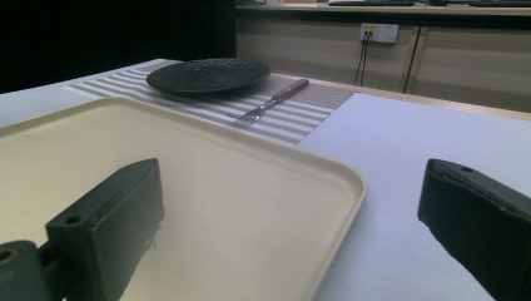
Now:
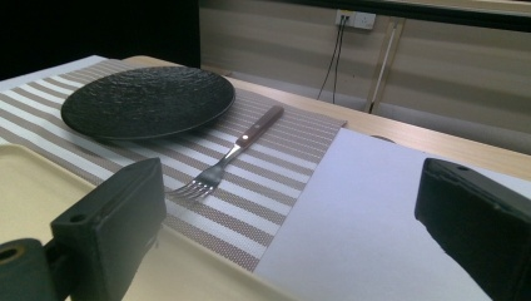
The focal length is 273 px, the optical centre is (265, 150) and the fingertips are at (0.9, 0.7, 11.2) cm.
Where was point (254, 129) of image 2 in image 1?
[286, 90]
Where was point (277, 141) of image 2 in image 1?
[303, 98]
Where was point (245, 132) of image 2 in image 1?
[278, 92]
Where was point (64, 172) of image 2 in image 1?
[155, 109]
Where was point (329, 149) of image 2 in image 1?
[345, 103]
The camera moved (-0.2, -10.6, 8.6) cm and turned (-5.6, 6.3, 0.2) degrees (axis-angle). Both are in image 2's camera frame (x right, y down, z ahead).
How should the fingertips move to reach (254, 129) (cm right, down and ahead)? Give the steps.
Match in image 1: (286, 90)
Lens distortion: small
Without the rotation = (286, 90) rotated by (5.6, -6.3, -0.2) degrees = (256, 61)
Parallax in y = 61 - 129 = -68 px
Pixels from centre = 61 - 150 = -89 px
Depth = (focal length · move down - pixels from centre · move ahead) / parallax = (273 · (-10.6) - (-89) · 8.6) / (-68) = (-2893.8 - (-765.4)) / (-68) = -2128.4 / (-68) = 31.3 cm
Right of the camera = (x - centre x) · depth / focal length = (254 - 265) · 31.3 / 273 = -1.3 cm
Down from the camera = (y - centre y) · depth / focal length = (129 - 150) · 31.3 / 273 = -2.4 cm
Offset = (right, down, depth) - fingertips = (-1.3, -2.4, 31.3) - (0.9, 0.7, 11.2) = (-2.2, -3.1, 20.1) cm
Between the fingers? no
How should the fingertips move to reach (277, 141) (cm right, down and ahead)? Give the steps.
Match in image 1: (303, 98)
Lens distortion: small
Without the rotation = (303, 98) rotated by (5.6, -6.3, -0.2) degrees = (273, 70)
Parallax in y = 70 - 141 = -71 px
Pixels from centre = 70 - 150 = -80 px
Depth = (focal length · move down - pixels from centre · move ahead) / parallax = (273 · (-10.6) - (-80) · 8.6) / (-71) = (-2893.8 - (-688)) / (-71) = -2205.8 / (-71) = 31.1 cm
Right of the camera = (x - centre x) · depth / focal length = (277 - 265) · 31.1 / 273 = 1.4 cm
Down from the camera = (y - centre y) · depth / focal length = (141 - 150) · 31.1 / 273 = -1.0 cm
Offset = (right, down, depth) - fingertips = (1.4, -1.0, 31.1) - (0.9, 0.7, 11.2) = (0.5, -1.7, 19.9) cm
Between the fingers? no
